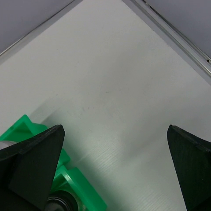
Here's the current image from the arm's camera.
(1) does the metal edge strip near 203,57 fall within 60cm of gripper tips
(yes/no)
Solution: Yes.
